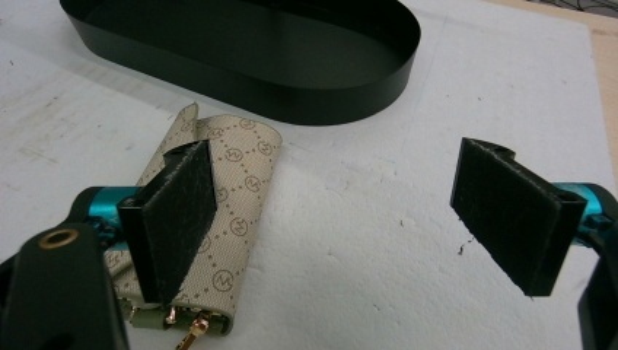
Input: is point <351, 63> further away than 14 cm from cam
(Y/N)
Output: Y
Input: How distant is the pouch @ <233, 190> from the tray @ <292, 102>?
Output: Somewhere around 7.4 cm.
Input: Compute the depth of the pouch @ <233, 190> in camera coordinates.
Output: Around 14.9 cm.
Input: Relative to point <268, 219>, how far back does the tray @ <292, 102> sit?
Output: It's 2.8 cm farther away.
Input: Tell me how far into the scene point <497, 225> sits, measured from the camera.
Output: Approximately 8.6 cm.
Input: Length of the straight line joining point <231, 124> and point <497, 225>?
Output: 13.3 cm
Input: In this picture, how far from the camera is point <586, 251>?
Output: Looks like 15.9 cm.
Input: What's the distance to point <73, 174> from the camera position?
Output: The camera is 17.9 cm from point <73, 174>.
